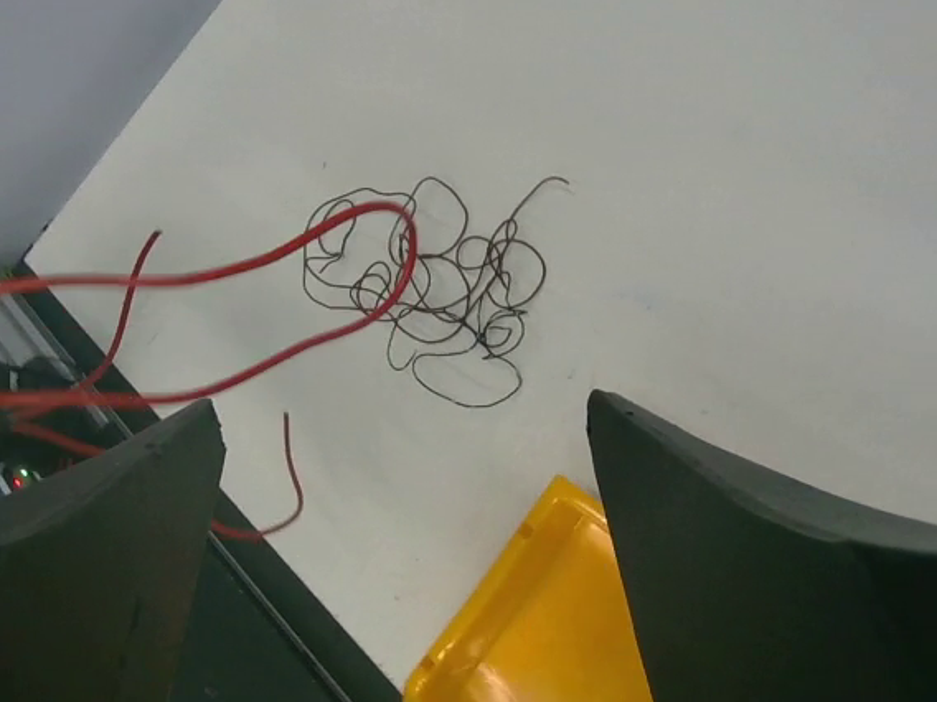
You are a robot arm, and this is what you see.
State the distance between the gripper fingertips and the yellow bin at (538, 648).
A: 156 mm
B: 41 mm
C: 303 mm
D: 80 mm
Answer: C
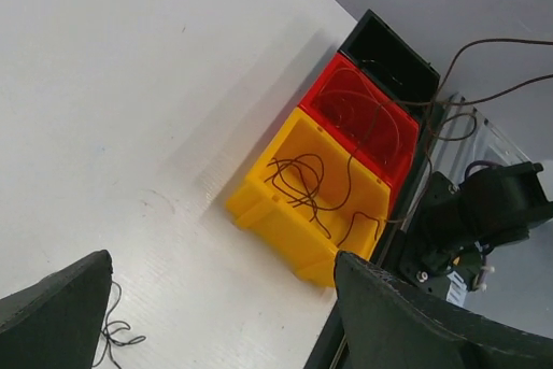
State the distance between the gripper fingertips and the yellow bin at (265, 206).
A: 143 mm
B: 264 mm
C: 77 mm
Answer: B
